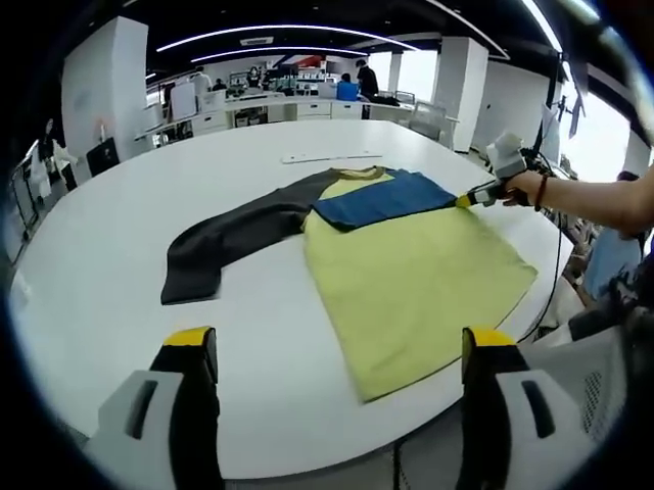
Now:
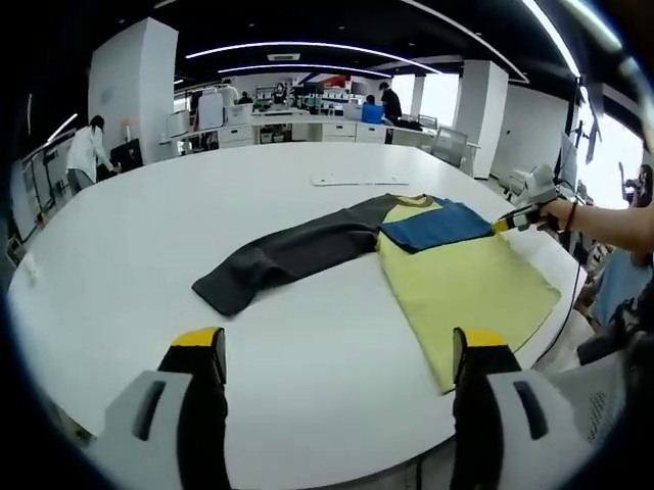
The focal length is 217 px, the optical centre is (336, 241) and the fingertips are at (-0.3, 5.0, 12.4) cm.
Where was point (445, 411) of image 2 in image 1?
[425, 396]
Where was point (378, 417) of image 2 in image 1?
[353, 403]
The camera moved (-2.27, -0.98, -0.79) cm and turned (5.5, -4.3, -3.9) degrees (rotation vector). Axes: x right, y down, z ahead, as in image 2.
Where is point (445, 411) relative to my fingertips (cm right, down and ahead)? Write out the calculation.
Same point in image 1: (425, 396)
Lens distortion: too large to triangulate
Depth by eye ~ 14.8 cm
Right of the camera ~ 11.1 cm
Down from the camera ~ 17.5 cm
Offset = (right, down, depth) - fingertips = (11.1, 17.5, 14.8) - (-0.3, 5.0, 12.4) = (11.4, 12.5, 2.4) cm
Would closing now pinch that exact spot? no
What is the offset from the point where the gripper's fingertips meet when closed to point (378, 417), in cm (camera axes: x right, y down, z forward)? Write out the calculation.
Same point in image 1: (353, 403)
Lens distortion: too large to triangulate
Depth by eye ~ 15.3 cm
Right of the camera ~ 4.0 cm
Down from the camera ~ 16.8 cm
Offset = (right, down, depth) - fingertips = (4.0, 16.8, 15.3) - (-0.3, 5.0, 12.4) = (4.3, 11.8, 2.9) cm
Would closing now pinch that exact spot? no
